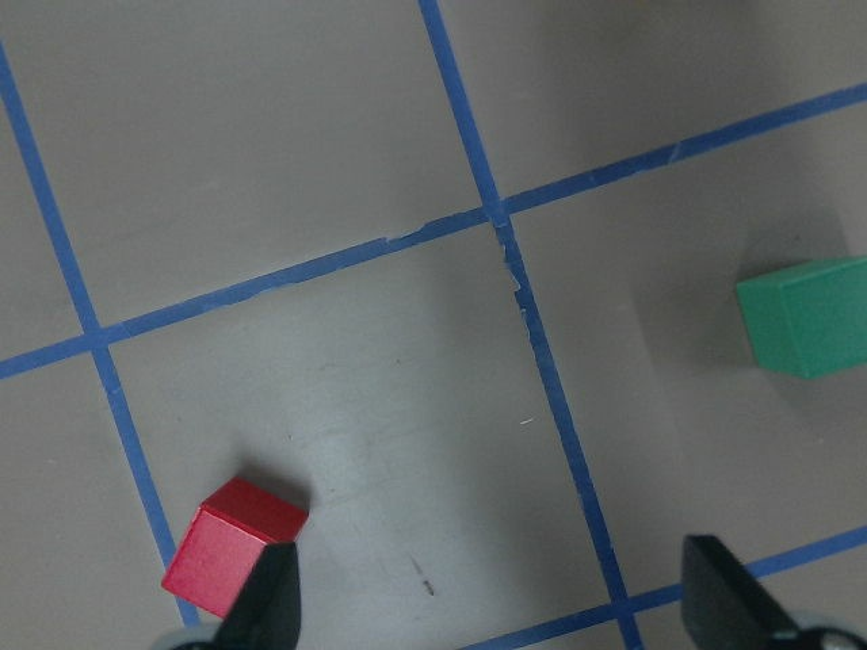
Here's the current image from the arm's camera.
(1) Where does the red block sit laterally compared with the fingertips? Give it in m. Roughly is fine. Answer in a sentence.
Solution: In the left-right direction, the red block is displaced from the claw by 0.11 m to the left.
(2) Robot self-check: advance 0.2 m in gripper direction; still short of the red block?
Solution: no
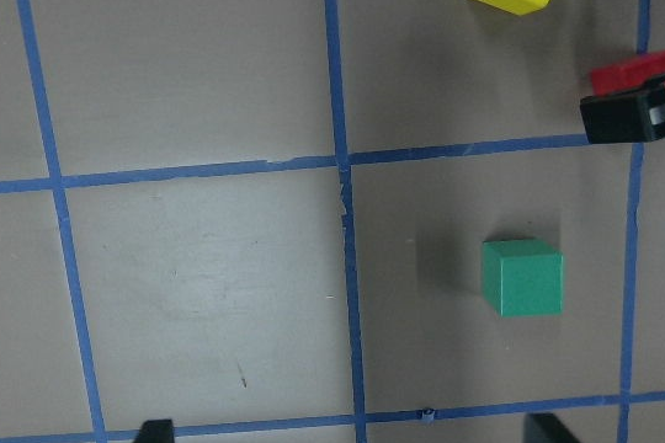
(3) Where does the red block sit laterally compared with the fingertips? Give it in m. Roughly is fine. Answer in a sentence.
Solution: In the left-right direction, the red block is displaced from the claw by 0.22 m to the right.
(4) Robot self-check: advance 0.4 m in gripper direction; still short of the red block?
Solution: no
